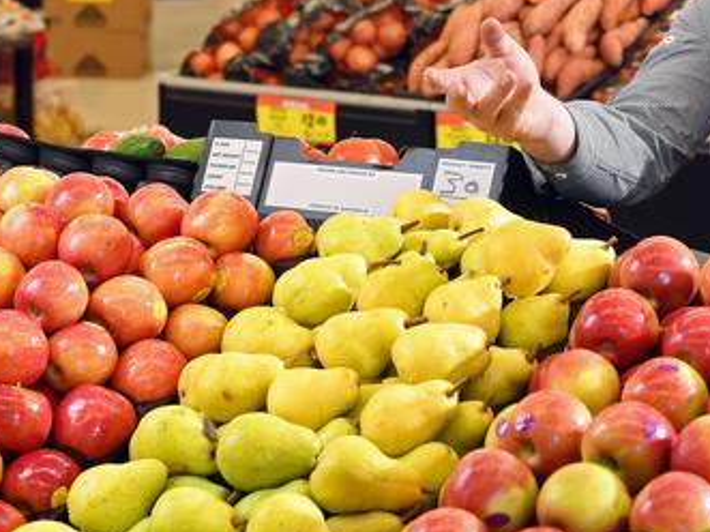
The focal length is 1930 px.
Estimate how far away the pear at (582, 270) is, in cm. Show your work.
Edge pixels: (598, 240), (569, 301)
True size ≈ 7.5 cm
Size in pixels = √((598 − 569)² + (301 − 240)²) = 68 px
Distance = focal length × true size / size in pixels = 1930 × 7.5 / 68 = 212.9 cm
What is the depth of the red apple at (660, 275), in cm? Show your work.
Edge pixels: (622, 253), (694, 297)
True size ≈ 9.0 cm
Size in pixels = √((694 − 622)² + (297 − 253)²) = 84 px
Distance = focal length × true size / size in pixels = 1930 × 9.0 / 84 = 206.8 cm
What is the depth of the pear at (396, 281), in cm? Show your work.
Edge pixels: (363, 282), (444, 282)
True size ≈ 9.2 cm
Size in pixels = 444 − 363 = 81 px
Distance = focal length × true size / size in pixels = 1930 × 9.2 / 81 = 219.2 cm
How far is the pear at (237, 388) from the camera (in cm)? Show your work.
Edge pixels: (183, 370), (282, 370)
True size ≈ 10.7 cm
Size in pixels = 282 − 183 = 99 px
Distance = focal length × true size / size in pixels = 1930 × 10.7 / 99 = 208.6 cm
